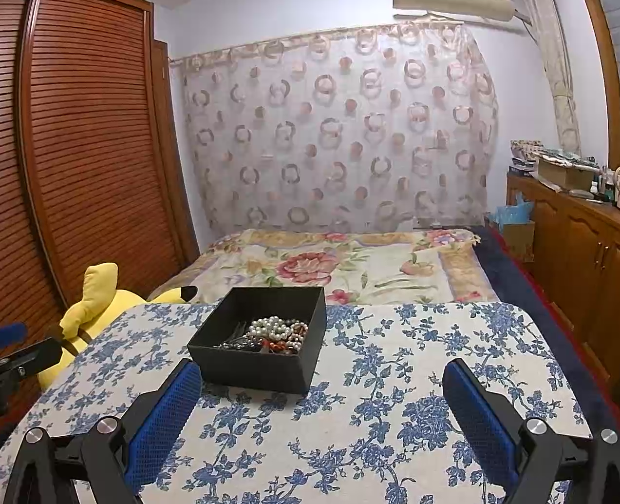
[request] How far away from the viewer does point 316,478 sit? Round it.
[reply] That's 19 centimeters.
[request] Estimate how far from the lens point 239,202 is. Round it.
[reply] Roughly 232 centimeters from the viewpoint.
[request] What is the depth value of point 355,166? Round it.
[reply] 207 centimeters.
